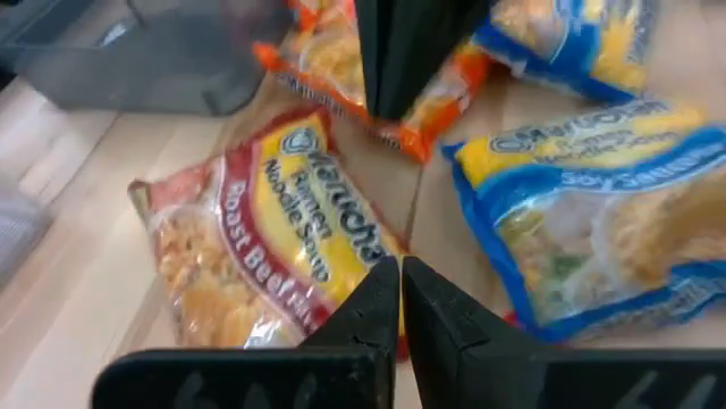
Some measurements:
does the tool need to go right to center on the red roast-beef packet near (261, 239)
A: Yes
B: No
B: No
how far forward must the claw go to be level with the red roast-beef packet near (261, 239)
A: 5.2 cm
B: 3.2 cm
A: 5.2 cm
